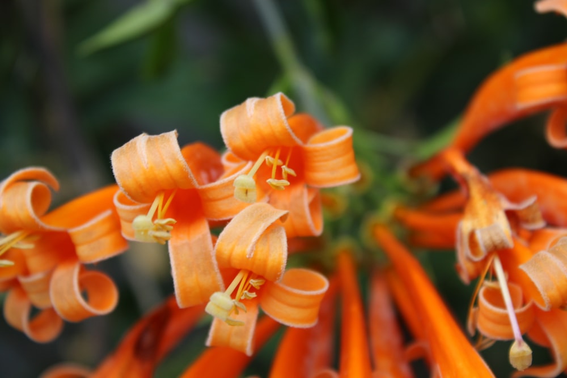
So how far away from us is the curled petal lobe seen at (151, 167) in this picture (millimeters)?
about 153 mm
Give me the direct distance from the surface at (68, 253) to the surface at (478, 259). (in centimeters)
about 6.8 cm
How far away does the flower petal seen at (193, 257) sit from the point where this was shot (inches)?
about 6.1 in
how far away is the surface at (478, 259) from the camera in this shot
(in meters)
about 0.167 m
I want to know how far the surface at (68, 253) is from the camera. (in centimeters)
about 17.2 cm
